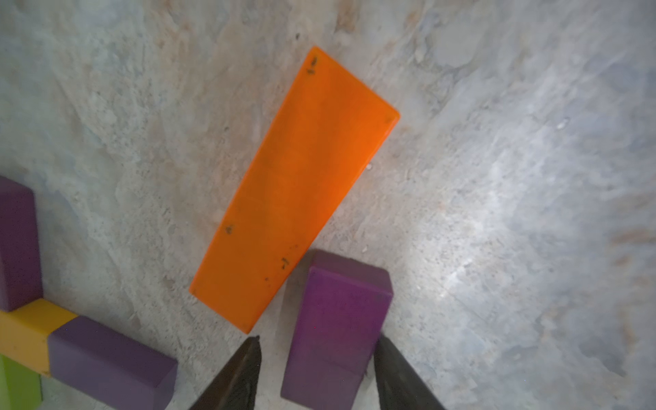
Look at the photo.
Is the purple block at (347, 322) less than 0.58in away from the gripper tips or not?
No
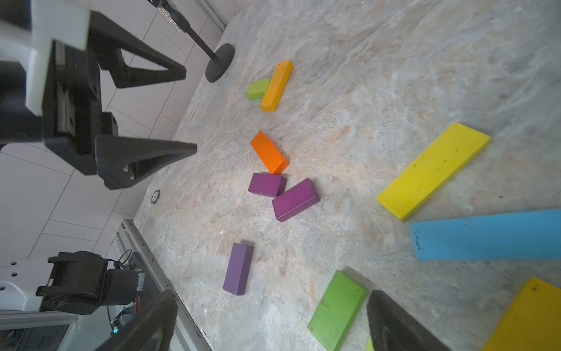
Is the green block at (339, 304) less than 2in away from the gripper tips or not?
No
